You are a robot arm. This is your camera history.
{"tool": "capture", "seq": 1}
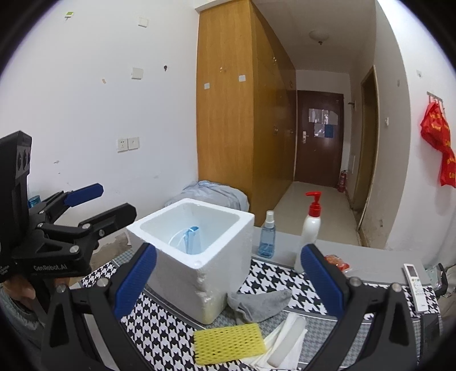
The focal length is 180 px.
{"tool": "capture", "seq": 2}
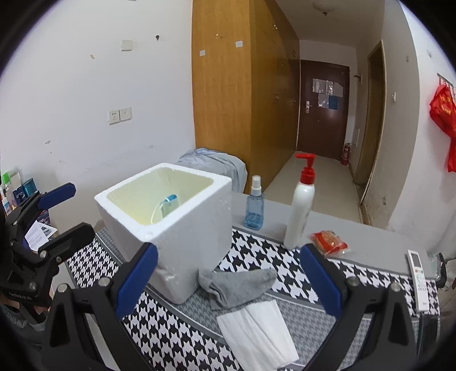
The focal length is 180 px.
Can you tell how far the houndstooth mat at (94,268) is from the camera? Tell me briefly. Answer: Maybe 28.2cm.
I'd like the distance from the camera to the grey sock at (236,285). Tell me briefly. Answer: That's 26.5cm.
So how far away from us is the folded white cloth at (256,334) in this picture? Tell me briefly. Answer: I'd estimate 18.9cm.
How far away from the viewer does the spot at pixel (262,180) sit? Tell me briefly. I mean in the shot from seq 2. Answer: The depth is 189.7cm.
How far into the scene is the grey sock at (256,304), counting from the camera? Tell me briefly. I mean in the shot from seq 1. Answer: The camera is 28.4cm from the grey sock at (256,304).
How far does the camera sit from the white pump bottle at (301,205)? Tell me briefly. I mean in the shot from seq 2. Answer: 29.3cm.
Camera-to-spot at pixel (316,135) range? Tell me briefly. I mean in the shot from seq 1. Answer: About 320.7cm from the camera.
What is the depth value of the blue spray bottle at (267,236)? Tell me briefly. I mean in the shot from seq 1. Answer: The camera is 42.4cm from the blue spray bottle at (267,236).
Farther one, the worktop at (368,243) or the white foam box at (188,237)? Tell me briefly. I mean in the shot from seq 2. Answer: The worktop, by depth.
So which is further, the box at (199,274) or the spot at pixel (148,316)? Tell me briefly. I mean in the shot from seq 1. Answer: It would be the spot at pixel (148,316).
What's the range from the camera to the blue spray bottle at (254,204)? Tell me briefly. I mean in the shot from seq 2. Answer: Looks like 38.2cm.
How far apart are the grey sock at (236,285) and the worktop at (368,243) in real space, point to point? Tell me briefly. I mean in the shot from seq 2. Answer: ~34.8cm
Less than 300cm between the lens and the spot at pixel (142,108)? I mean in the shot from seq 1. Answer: Yes.
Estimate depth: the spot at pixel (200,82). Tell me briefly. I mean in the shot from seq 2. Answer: Its depth is about 132.3cm.
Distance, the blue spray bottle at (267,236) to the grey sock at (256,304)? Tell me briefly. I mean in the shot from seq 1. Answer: Roughly 18.1cm in a straight line.
